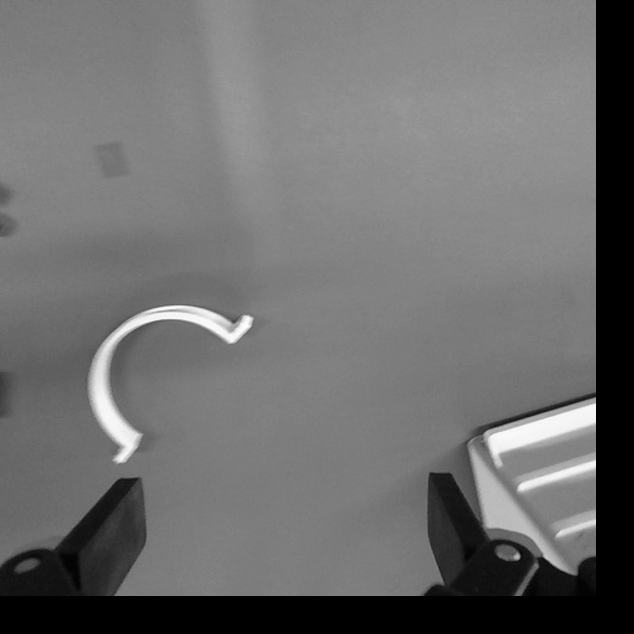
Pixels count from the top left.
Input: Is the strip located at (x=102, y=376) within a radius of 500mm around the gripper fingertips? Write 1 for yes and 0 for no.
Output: 1
